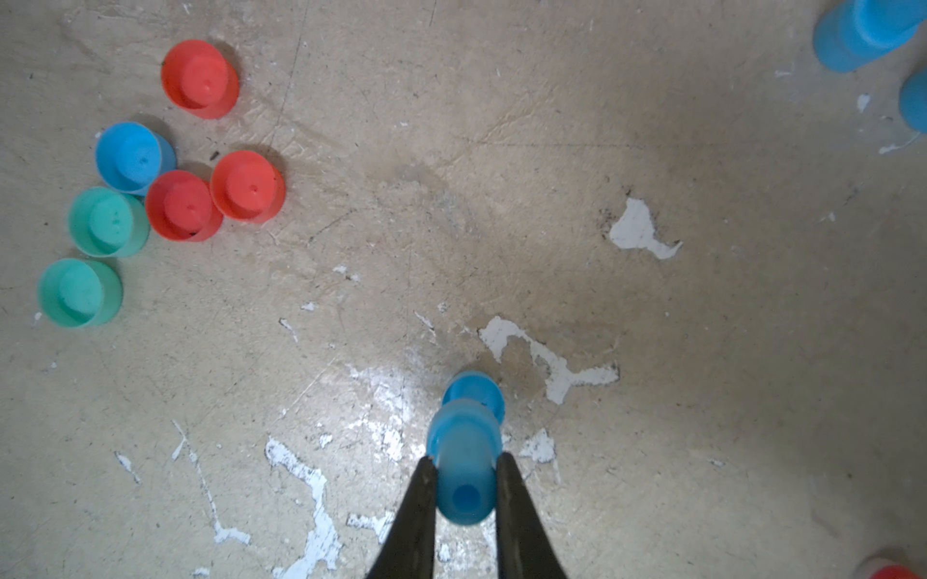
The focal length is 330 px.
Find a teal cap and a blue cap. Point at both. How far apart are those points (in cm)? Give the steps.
Teal cap: pixel (79, 294), depth ≈ 13.4 cm
Blue cap: pixel (133, 156), depth ≈ 13.5 cm
Offset in the image plane ≈ 5.7 cm
Depth offset = 13.5 − 13.4 = 0.1 cm
Distance = √(offset in the image plane² + depth offset²) = √(5.7² + 0.1²) = 5.7 cm
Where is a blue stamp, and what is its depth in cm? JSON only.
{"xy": [466, 446], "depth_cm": 9.5}
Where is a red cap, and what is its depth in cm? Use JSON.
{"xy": [248, 186], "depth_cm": 13.5}
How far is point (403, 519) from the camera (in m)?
0.070
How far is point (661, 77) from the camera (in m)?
0.140
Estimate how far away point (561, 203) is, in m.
0.140
